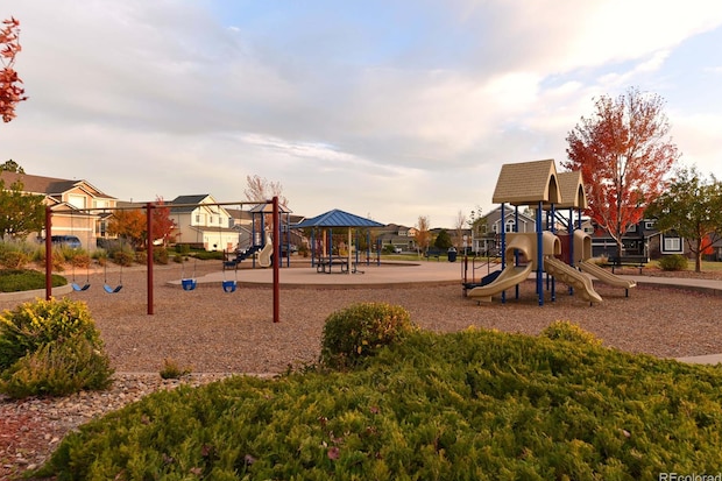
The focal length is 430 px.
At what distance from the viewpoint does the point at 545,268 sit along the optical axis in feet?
45.4

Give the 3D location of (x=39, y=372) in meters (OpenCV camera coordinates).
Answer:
(-3.58, 1.46, 4.82)

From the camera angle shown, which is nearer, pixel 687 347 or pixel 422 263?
pixel 687 347

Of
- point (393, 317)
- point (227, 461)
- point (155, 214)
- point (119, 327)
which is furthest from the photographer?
point (155, 214)

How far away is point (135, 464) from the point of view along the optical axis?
107 inches

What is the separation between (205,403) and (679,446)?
11.2 feet

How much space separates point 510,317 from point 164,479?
32.9 ft

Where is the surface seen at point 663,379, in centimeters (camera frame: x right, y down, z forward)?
(261, 120, 374)

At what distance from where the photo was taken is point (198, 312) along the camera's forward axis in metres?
11.8

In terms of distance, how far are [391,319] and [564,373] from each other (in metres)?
2.13

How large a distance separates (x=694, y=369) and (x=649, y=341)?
187 inches

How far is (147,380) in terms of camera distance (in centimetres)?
555

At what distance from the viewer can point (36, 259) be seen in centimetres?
2322

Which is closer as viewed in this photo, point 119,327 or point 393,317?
point 393,317

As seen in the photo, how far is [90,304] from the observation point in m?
13.3

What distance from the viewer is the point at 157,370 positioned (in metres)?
6.27

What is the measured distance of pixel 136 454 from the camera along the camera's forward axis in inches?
110

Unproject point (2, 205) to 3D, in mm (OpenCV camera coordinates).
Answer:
(-21118, -2056, 25584)

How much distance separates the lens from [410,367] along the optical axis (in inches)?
172

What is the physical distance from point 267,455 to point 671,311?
12.8m

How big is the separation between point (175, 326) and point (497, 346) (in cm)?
771

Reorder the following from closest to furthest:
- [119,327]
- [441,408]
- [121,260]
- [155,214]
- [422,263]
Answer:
[441,408] < [119,327] < [121,260] < [422,263] < [155,214]

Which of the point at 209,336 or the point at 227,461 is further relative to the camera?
the point at 209,336
